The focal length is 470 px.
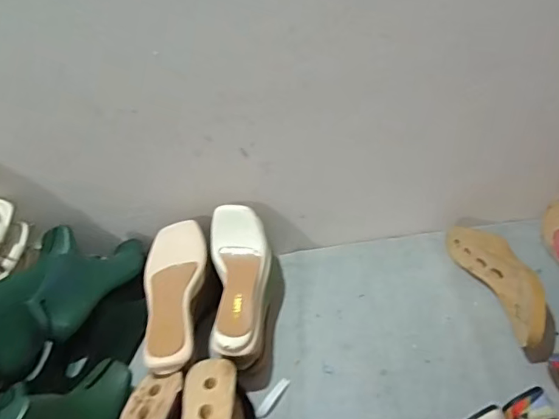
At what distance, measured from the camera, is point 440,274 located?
79.0 cm

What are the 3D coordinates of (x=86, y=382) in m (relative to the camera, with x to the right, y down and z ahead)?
(-0.253, 0.228, 0.691)

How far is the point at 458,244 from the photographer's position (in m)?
0.788

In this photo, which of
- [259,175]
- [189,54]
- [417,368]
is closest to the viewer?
[189,54]

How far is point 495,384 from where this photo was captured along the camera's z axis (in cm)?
63.3

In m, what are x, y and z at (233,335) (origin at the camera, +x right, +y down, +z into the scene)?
(-0.058, 0.167, 0.664)

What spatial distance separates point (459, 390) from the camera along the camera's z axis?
644 mm

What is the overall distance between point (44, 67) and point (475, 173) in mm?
671

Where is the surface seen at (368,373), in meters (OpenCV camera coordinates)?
(0.132, 0.237, 0.698)

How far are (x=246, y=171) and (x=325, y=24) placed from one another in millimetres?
270

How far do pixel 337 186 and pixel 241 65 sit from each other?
276mm

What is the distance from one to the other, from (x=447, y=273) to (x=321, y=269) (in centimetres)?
21.7

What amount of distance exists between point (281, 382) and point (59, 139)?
0.482 meters

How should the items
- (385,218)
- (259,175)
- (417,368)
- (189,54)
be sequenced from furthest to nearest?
(385,218), (259,175), (417,368), (189,54)

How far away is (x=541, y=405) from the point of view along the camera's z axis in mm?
566

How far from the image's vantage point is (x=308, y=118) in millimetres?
699

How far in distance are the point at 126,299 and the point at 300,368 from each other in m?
0.283

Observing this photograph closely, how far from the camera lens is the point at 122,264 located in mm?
779

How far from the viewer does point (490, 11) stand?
626 mm

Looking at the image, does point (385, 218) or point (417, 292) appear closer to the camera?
point (417, 292)

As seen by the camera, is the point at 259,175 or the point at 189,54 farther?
the point at 259,175

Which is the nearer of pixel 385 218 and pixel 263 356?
pixel 263 356

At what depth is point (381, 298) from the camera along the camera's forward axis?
0.780 m
